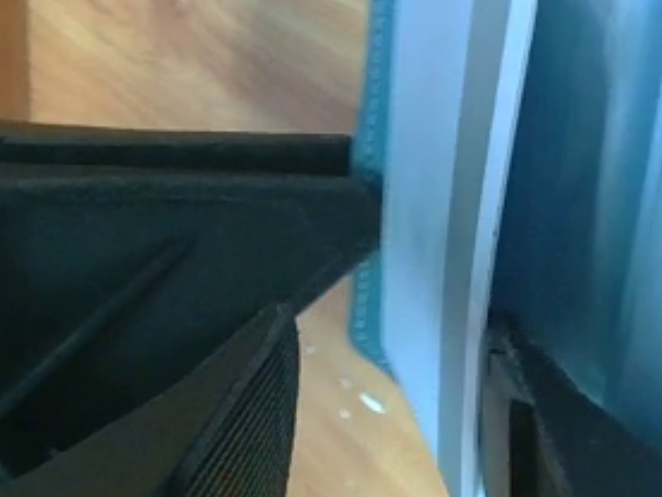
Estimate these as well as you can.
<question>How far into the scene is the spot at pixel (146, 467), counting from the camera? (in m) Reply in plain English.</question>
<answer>Approximately 0.089m.</answer>
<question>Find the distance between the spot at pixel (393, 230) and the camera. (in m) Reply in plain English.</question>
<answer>It's about 0.180m away.</answer>
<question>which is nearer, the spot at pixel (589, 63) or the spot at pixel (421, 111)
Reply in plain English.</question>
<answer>Going with the spot at pixel (589, 63).</answer>
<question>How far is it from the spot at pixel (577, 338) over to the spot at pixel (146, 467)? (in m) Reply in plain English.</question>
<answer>About 0.070m, straight-line.</answer>
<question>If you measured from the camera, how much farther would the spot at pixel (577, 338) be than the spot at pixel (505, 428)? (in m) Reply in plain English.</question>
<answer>Roughly 0.035m farther from the camera.</answer>
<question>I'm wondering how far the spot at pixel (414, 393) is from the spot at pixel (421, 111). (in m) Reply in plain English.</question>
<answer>It comes to 0.051m.</answer>
